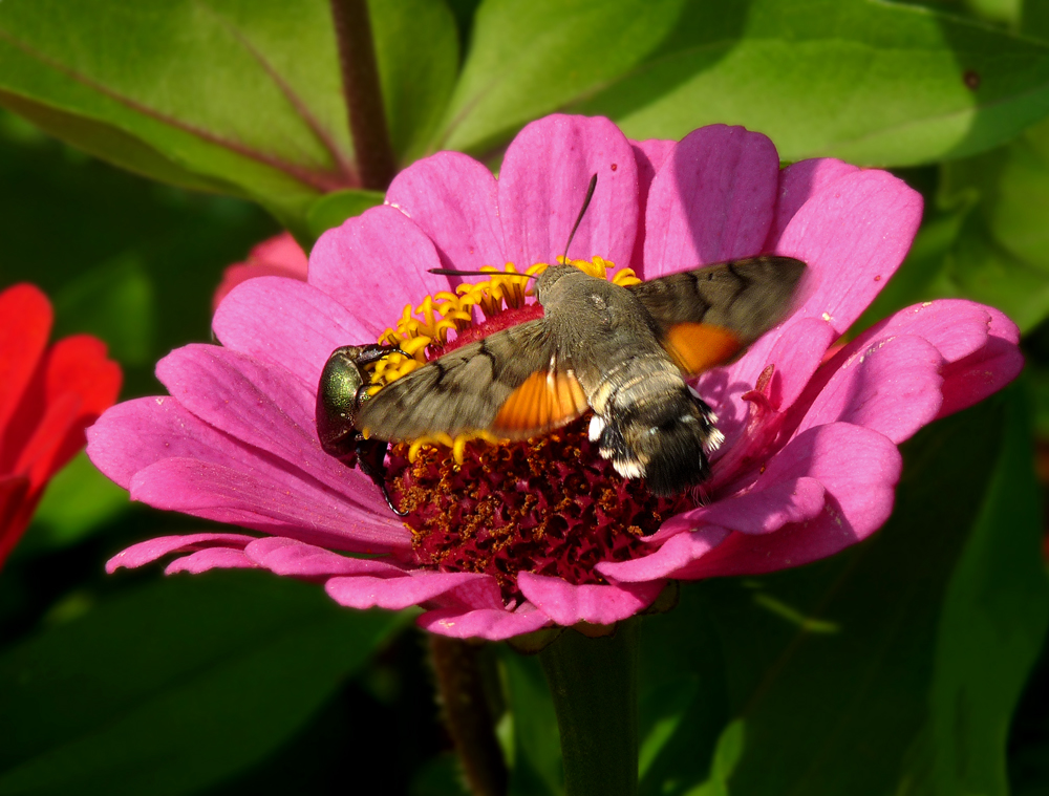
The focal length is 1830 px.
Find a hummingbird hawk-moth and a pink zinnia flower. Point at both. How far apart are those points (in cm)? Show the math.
Hummingbird hawk-moth: pixel (573, 372), depth ≈ 16.0 cm
Pink zinnia flower: pixel (573, 499), depth ≈ 16.7 cm
Gap in the image plane ≈ 1.1 cm
Depth gap = 16.7 − 16.0 = 0.7 cm
Straight-line distance = √(gap in the image plane² + depth gap²) = √(1.1² + 0.7²) = 1.3 cm
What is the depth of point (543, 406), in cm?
15.9
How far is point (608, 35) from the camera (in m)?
0.204
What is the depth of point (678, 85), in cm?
20.1
